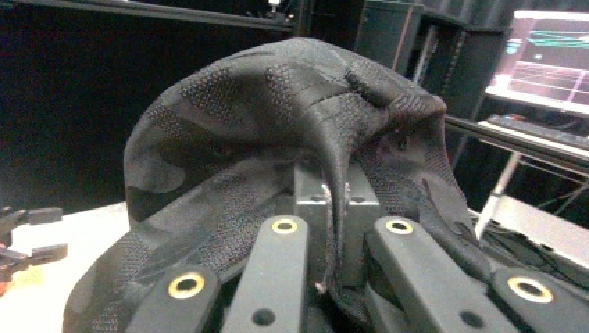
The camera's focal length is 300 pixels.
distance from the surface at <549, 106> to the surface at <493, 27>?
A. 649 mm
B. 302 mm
A
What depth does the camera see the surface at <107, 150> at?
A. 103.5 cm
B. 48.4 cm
A
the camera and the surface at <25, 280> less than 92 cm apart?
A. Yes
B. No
A
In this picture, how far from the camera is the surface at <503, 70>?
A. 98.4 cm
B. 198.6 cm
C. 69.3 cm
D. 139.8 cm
D
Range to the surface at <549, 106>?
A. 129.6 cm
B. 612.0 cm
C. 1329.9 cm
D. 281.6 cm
A
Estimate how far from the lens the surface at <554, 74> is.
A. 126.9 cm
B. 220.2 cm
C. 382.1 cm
A
